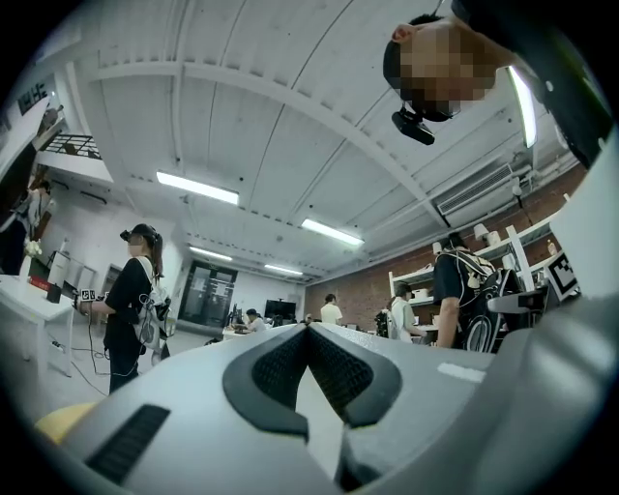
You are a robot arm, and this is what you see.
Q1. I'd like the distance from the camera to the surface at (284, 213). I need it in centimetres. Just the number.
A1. 268.5

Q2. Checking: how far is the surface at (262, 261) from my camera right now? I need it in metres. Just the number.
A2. 4.649

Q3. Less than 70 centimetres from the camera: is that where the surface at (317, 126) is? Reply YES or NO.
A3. NO

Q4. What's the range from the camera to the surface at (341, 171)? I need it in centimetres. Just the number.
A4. 180.9

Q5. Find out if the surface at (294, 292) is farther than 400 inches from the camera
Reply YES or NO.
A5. NO

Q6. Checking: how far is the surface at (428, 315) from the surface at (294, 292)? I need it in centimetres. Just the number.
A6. 474.8

